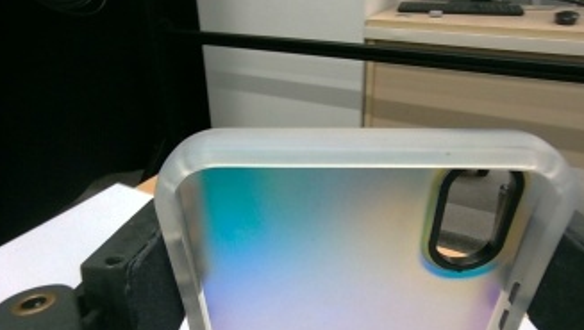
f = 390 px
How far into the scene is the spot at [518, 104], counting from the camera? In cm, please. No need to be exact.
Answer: about 123 cm
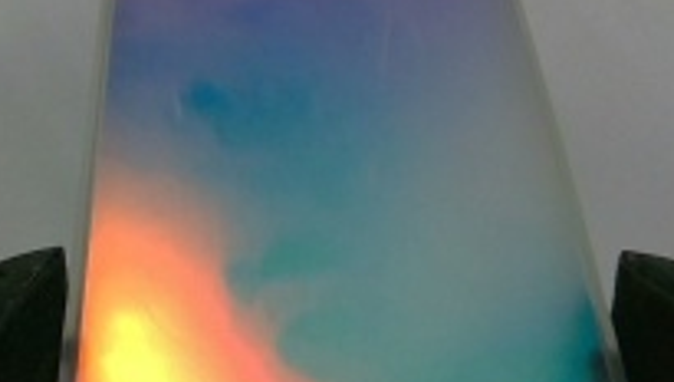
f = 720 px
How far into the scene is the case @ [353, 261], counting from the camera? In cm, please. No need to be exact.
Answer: about 9 cm
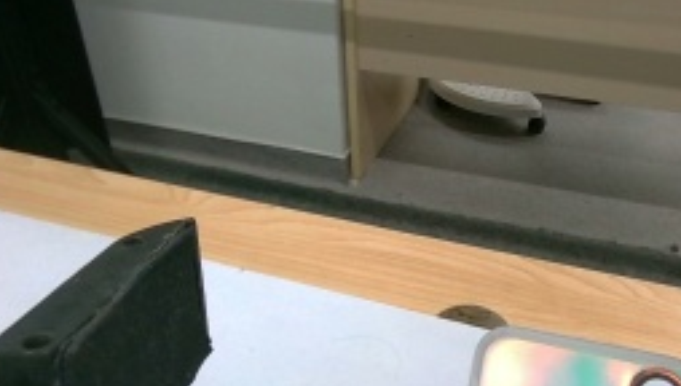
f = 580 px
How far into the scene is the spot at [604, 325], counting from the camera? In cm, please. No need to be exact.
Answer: about 34 cm
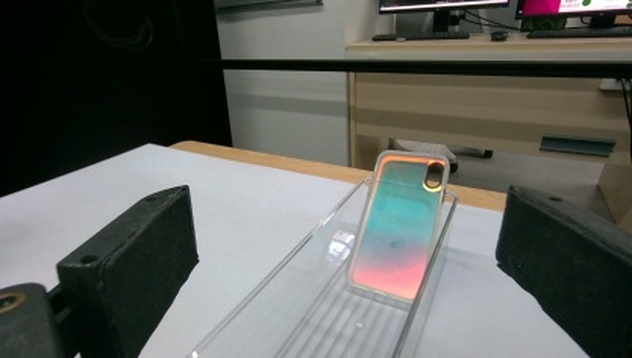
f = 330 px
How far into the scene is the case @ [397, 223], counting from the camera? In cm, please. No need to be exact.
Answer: about 33 cm
